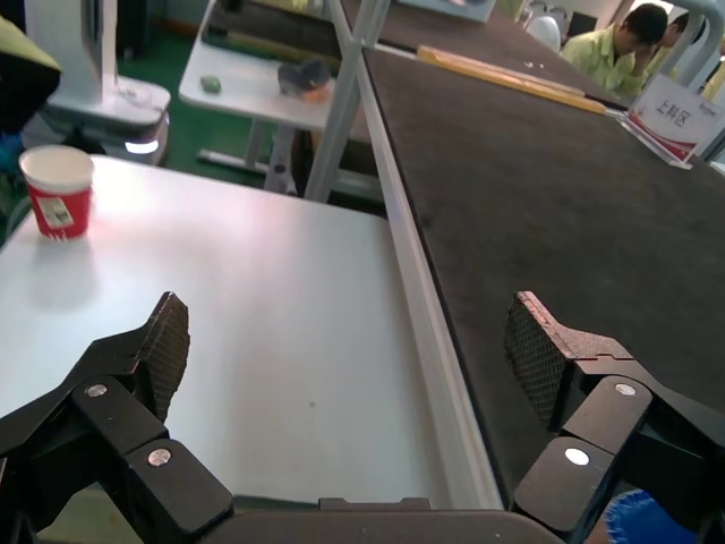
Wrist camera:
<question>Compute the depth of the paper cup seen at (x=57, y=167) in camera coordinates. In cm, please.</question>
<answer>63.2 centimeters</answer>
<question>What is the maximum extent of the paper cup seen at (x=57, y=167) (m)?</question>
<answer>0.127 meters</answer>
